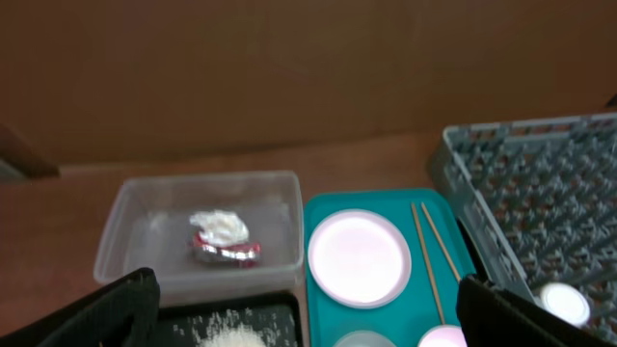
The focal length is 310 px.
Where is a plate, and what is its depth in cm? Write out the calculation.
Pixel: (359, 250)
Opposite edges: (359, 210), (359, 307)
Apparent span = 307 - 210 = 97 px
Real span: about 18.3 cm
Distance = focal length * real span / apparent span = 310 * 18.3 / 97 = 58.5 cm
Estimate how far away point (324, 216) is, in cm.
64.1
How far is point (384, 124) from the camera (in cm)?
76.7
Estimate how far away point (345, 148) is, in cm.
76.5
